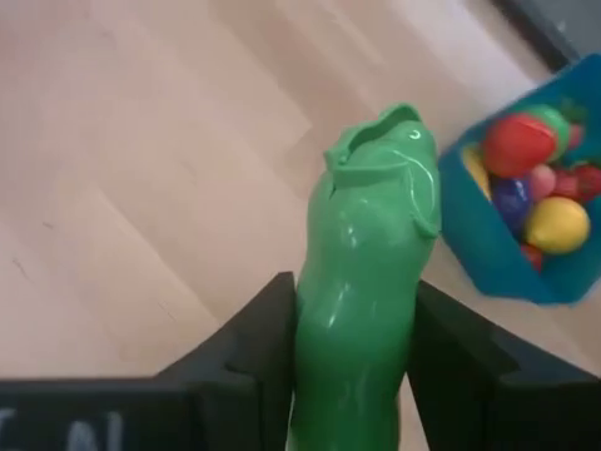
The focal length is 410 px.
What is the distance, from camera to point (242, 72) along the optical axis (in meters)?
0.303

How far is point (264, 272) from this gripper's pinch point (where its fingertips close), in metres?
0.162

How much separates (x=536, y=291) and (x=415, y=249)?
9.04 inches

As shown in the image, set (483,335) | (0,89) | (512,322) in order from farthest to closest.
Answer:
(512,322) > (0,89) > (483,335)

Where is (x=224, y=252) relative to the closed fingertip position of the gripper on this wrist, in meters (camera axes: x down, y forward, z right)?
(-0.001, 0.155, -0.063)

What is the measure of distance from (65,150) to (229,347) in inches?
9.72

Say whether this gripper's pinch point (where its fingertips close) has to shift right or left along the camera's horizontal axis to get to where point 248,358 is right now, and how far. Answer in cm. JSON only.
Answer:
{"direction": "left", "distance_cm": 2.3}

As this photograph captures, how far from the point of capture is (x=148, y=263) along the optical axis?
0.825 feet

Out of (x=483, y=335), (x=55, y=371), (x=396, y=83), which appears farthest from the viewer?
(x=396, y=83)

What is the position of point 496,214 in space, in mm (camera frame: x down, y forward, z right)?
(-7, 245, 121)

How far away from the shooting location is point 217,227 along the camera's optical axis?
267mm

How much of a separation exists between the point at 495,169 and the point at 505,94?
119 millimetres

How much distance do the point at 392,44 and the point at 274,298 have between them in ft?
1.060

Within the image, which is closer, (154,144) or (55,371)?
(55,371)

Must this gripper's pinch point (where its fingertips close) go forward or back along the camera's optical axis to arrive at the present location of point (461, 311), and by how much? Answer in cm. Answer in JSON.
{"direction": "back", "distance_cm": 3.1}

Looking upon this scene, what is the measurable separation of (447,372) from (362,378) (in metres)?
0.016

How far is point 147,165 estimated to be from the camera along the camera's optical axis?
0.879 ft

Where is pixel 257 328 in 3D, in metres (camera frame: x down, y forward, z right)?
(0.018, 0.070, -0.007)

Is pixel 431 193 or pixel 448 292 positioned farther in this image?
pixel 448 292

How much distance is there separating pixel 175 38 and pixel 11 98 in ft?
0.372

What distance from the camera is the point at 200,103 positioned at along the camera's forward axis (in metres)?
0.288

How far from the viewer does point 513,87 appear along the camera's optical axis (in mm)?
362

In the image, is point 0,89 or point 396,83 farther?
point 396,83

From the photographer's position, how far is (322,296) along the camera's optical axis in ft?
0.248

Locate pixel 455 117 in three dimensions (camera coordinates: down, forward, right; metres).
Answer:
(-0.091, 0.337, 0.131)

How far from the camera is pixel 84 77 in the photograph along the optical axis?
0.902 ft

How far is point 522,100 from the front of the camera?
294 millimetres
